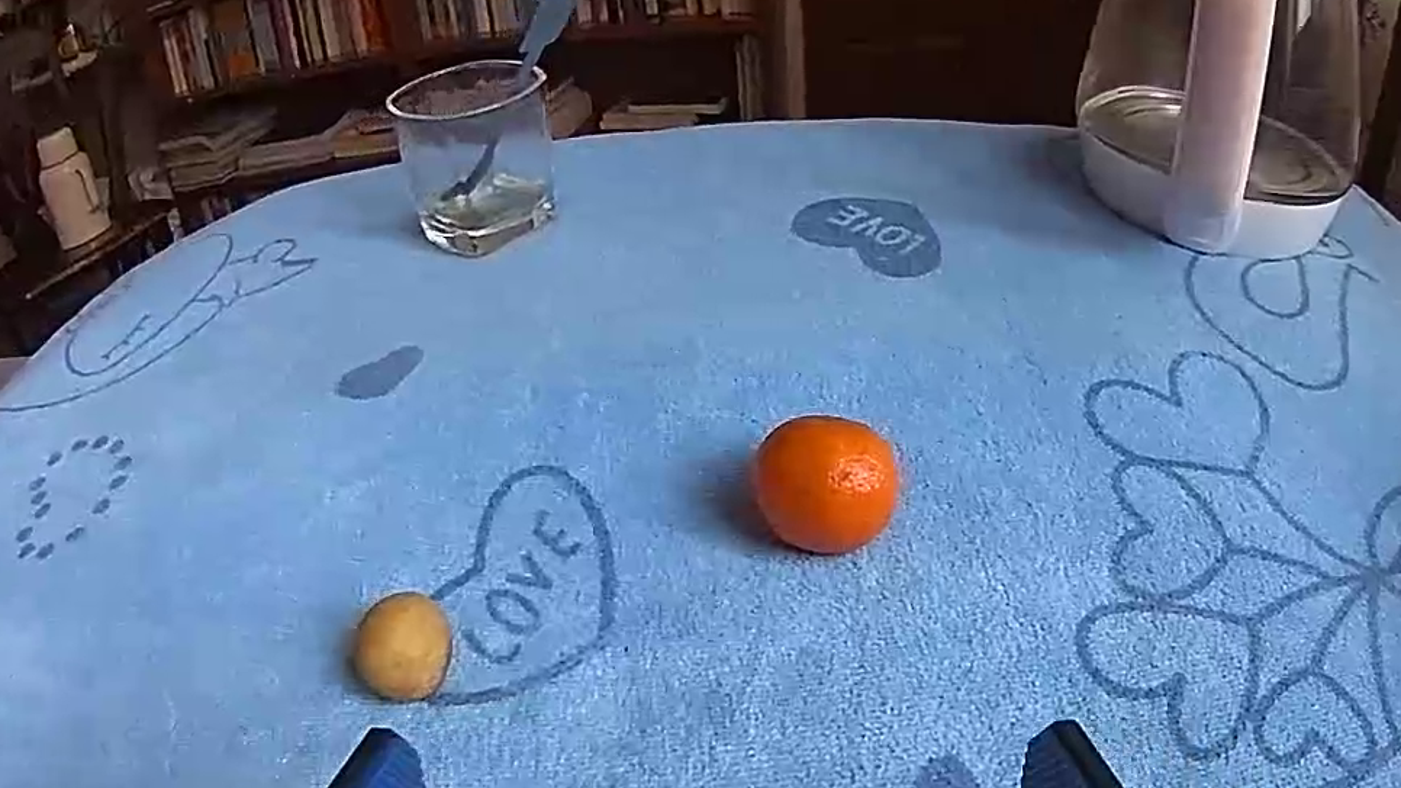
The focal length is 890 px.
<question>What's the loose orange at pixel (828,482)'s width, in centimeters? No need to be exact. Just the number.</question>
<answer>4</answer>
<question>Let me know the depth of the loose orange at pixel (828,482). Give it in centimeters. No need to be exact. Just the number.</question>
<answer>22</answer>
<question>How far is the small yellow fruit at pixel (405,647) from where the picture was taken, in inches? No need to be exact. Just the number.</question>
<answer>8</answer>
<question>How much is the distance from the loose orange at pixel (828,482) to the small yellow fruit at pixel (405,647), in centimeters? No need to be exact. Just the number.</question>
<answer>11</answer>
